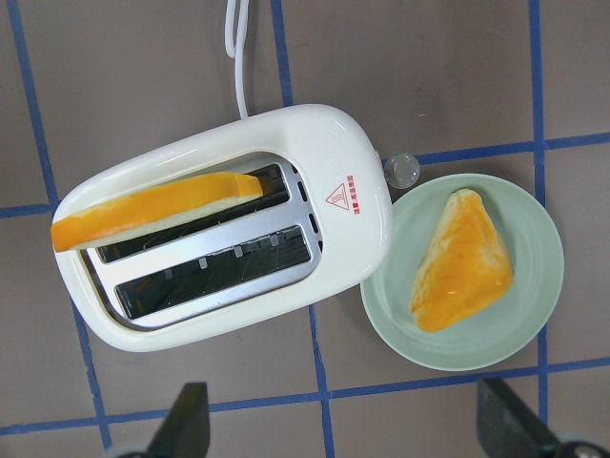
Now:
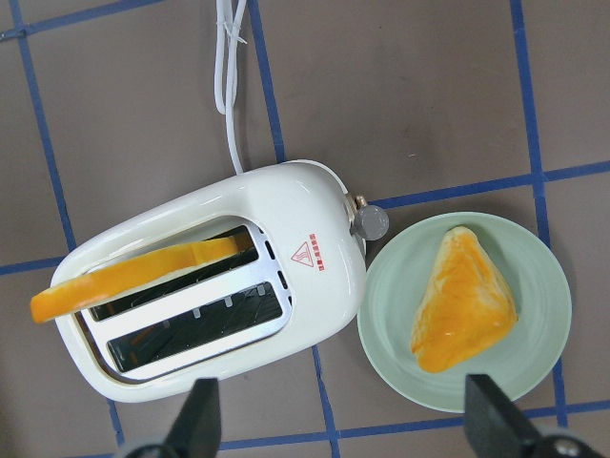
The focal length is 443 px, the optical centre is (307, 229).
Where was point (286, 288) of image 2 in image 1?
[317, 232]
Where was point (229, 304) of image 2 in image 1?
[239, 254]
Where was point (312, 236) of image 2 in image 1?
[349, 177]
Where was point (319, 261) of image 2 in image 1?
[355, 204]
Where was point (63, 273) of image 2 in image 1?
[73, 205]
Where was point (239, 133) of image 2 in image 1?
[246, 80]
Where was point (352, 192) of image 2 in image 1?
hidden
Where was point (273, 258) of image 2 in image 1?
[305, 199]
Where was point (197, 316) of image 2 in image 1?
[204, 266]
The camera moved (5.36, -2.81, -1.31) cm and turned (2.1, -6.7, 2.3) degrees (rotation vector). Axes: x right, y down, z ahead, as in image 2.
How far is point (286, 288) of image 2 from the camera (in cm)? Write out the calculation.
In image 1: (317, 232)
Lens distortion: small
Corrected for the turn = (317, 232) rotated by (-2.1, 6.7, -2.3) degrees = (370, 247)
Shift in x = 370 - 286 = 84 px
Pixels from centre = 370 - 307 = 63 px
Depth = (focal length · move right - pixels from centre · move ahead) / shift = (443 · 5.36 - 63 · (-1.31)) / 84 = (2374.48 - (-82.53)) / 84 = 2457.01 / 84 = 29.3 cm
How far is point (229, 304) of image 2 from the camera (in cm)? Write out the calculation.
In image 1: (239, 254)
Lens distortion: small
Corrected for the turn = (239, 254) rotated by (-2.1, 6.7, -2.3) degrees = (293, 272)
Shift in x = 293 - 229 = 64 px
Pixels from centre = 293 - 307 = -14 px
Depth = (focal length · move right - pixels from centre · move ahead) / shift = (443 · 5.36 - (-14) · (-1.31)) / 64 = (2374.48 - 18.34) / 64 = 2356.14 / 64 = 36.8 cm
